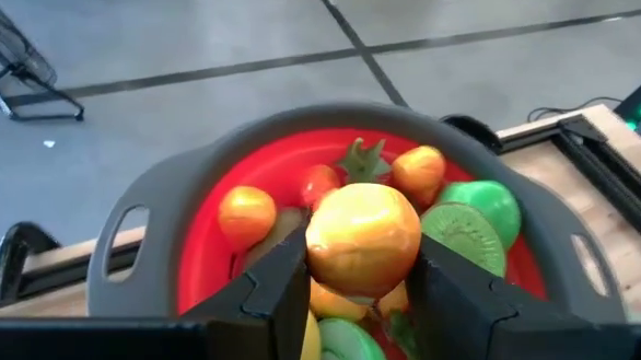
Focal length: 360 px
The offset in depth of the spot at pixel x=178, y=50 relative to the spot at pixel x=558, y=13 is -0.92 metres.
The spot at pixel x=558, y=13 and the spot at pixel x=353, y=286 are 3.55 metres apart.
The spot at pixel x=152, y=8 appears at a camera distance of 2.05 metres.
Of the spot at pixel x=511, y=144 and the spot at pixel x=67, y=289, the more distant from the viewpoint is the spot at pixel x=511, y=144.
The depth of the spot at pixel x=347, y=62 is 2.03 metres.
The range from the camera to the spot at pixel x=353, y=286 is 0.09 metres.
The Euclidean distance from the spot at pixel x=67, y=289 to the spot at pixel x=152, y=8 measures 2.16 metres.
